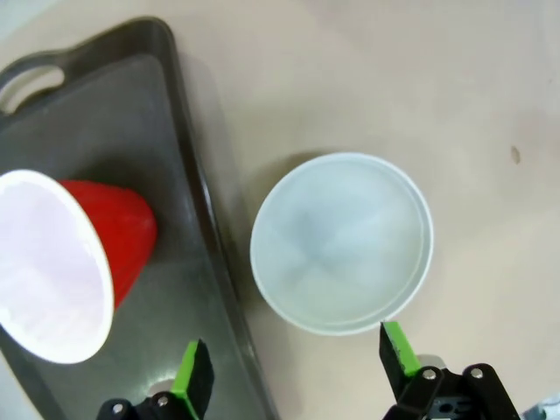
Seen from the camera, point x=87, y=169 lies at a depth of 0.203 m.
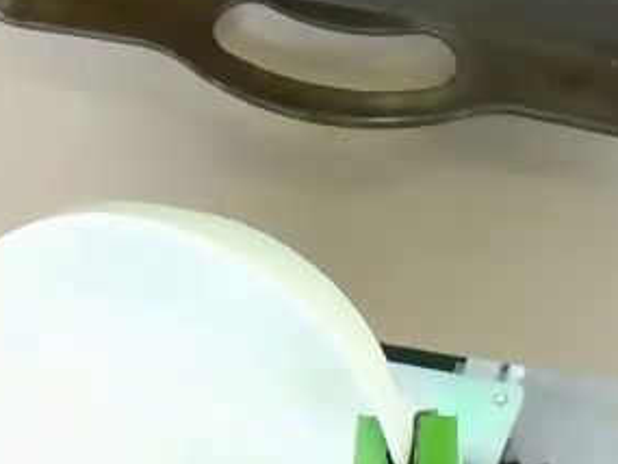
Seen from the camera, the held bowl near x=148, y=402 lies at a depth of 0.170 m.
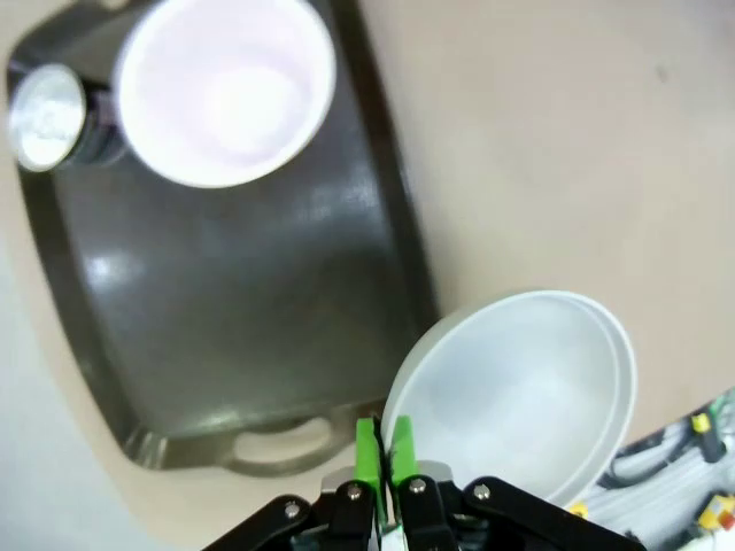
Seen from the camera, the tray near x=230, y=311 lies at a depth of 0.292 m.
